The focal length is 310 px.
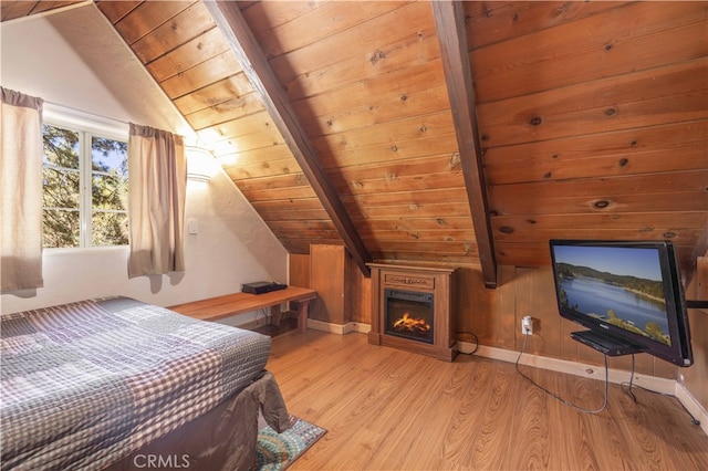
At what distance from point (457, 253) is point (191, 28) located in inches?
106

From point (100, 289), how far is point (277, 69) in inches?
81.4

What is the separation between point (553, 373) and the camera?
2.53 metres

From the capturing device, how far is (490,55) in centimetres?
154

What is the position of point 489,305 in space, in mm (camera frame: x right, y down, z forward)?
(1272, 659, 2867)

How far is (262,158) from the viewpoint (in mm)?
2760

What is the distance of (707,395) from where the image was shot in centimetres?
183

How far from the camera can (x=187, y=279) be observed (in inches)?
112

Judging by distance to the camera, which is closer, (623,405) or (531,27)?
(531,27)

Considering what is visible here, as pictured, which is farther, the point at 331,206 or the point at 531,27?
the point at 331,206

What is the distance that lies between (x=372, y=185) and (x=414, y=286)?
1082mm

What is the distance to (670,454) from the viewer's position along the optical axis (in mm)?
1609

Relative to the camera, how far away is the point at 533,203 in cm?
212

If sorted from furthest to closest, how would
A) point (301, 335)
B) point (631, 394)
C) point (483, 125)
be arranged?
1. point (301, 335)
2. point (631, 394)
3. point (483, 125)

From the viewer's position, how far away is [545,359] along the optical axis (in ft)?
8.56

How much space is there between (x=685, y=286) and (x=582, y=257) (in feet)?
2.75

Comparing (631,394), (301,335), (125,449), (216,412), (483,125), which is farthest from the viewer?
(301,335)

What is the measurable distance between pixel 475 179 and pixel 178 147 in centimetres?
246

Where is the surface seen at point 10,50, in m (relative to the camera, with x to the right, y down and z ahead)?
(-2.11, -1.14, 1.87)

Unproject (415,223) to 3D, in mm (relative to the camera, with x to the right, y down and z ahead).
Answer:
(548, -104, 2729)

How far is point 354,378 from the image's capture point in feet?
7.96

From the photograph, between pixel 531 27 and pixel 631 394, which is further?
pixel 631 394

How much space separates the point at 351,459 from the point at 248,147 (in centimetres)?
243
